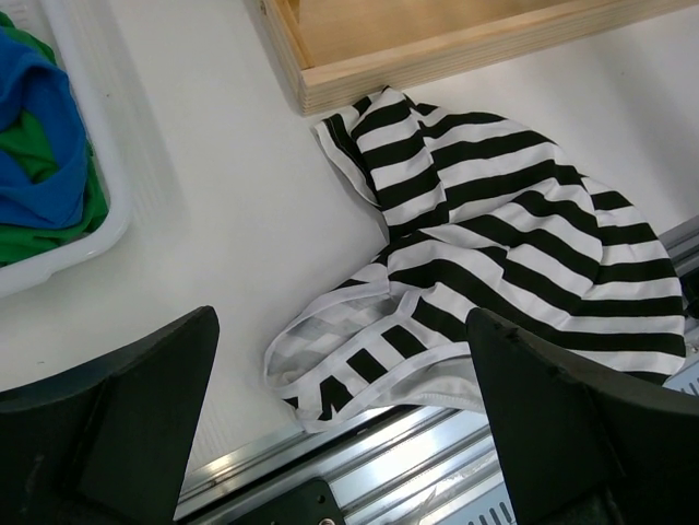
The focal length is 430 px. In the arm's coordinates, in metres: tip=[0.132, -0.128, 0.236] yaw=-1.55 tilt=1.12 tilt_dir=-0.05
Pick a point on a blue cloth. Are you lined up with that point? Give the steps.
Blue cloth: pixel (35, 88)
Where the gripper would land, going straight down: (306, 353)
Offset right in the picture ~ -0.202 m
Offset up in the picture ~ 0.174 m
Picture right, in the arm's axes = (cos(yaw), sin(yaw)) = (cos(-1.55), sin(-1.55)) = (0.021, -1.000)
Picture up, in the arm's axes = (-sin(yaw), cos(yaw)) = (1.000, 0.021)
Move = offset right * picture right + offset up * picture up = -0.202 * (0.021, -1.000) + 0.174 * (1.000, 0.021) = (0.170, 0.206) m
New position = tip + move = (0.132, -0.128) + (0.170, 0.206) = (0.302, 0.078) m
Length of the move = sqrt(0.170**2 + 0.206**2) = 0.267 m
Lined up (within 0.02 m)? 0.267 >= 0.02, so no
